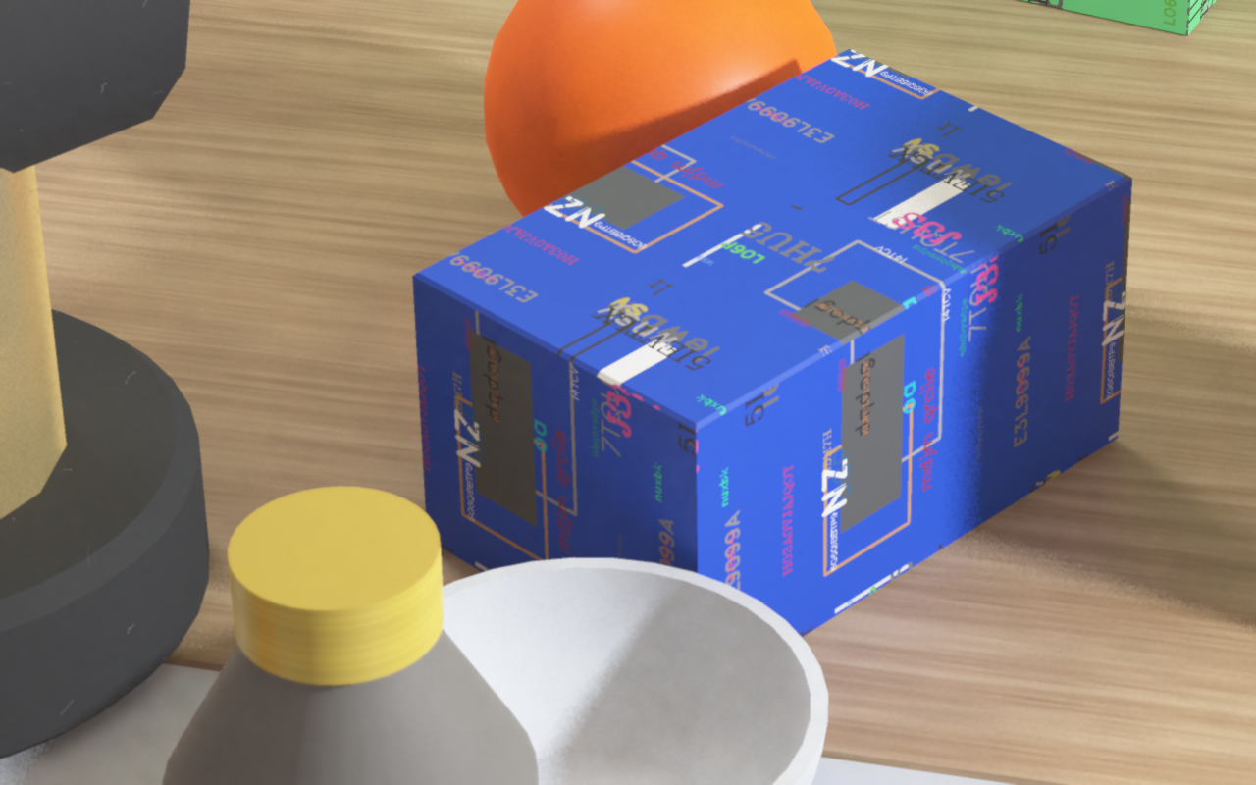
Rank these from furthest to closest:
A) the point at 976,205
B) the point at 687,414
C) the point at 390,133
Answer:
the point at 390,133
the point at 976,205
the point at 687,414

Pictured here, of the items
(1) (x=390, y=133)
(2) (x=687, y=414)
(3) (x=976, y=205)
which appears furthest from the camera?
(1) (x=390, y=133)

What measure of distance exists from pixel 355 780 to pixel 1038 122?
0.405m

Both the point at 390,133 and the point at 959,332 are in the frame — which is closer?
the point at 959,332

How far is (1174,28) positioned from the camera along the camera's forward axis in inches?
38.75

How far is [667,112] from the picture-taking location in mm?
853

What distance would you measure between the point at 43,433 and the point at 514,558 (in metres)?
0.094

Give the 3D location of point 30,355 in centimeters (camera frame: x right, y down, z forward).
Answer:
(-10.9, -0.7, 76.3)

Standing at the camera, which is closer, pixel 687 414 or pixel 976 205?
pixel 687 414

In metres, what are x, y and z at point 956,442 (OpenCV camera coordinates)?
(0.063, 0.010, 0.802)

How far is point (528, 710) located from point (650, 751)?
0.023m

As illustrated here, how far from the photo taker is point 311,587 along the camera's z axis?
0.581m

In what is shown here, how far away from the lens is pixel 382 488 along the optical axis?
83.6 cm

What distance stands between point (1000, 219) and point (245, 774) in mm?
256

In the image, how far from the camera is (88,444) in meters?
0.789

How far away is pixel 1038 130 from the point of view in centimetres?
94.9

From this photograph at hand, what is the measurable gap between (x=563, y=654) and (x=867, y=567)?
0.070m

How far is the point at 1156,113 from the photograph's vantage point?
955 millimetres

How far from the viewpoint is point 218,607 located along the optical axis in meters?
0.803

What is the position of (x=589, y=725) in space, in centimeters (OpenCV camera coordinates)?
(-0.7, 6.1, 76.0)

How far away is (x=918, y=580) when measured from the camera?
2.646 ft

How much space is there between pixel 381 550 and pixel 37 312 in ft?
0.637

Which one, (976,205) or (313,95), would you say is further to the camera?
(313,95)
